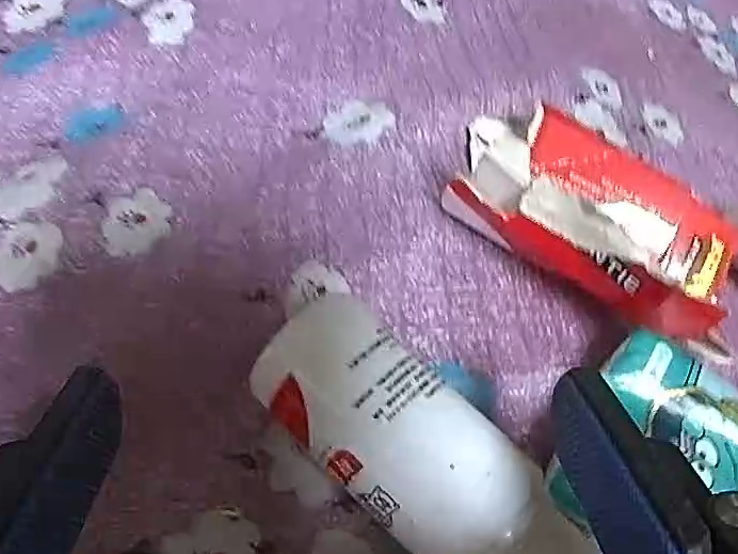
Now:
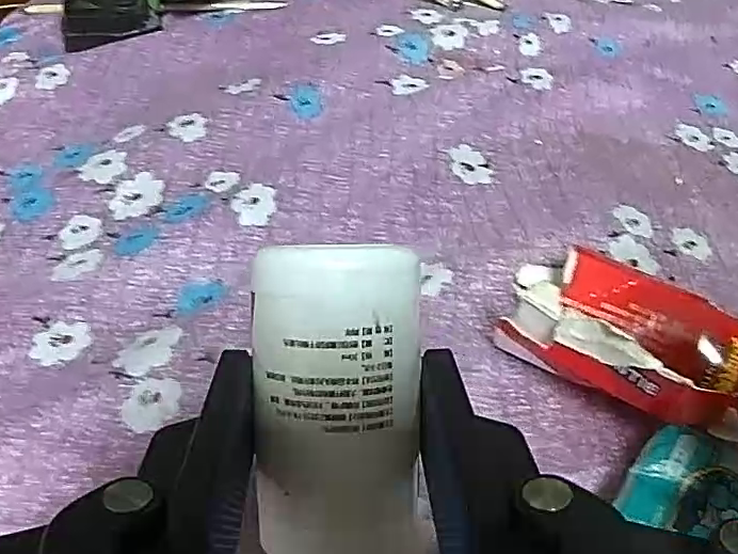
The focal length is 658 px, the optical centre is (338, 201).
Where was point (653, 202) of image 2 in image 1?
[623, 71]
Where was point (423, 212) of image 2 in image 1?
[366, 46]
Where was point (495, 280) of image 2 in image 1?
[444, 130]
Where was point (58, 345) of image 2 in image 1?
out of view
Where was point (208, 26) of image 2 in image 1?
out of view
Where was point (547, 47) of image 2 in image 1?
out of view
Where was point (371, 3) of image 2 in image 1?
out of view
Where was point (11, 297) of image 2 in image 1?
out of view
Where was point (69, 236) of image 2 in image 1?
out of view
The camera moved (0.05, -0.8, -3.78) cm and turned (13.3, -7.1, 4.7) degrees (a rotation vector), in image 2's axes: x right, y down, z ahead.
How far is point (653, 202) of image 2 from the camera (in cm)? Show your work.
Match in image 1: (623, 71)
Lens distortion: too large to triangulate
Estimated depth ≈ 28.1 cm
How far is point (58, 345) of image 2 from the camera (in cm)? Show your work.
Match in image 1: out of view, so can't triangulate
Estimated depth ≈ 20.8 cm
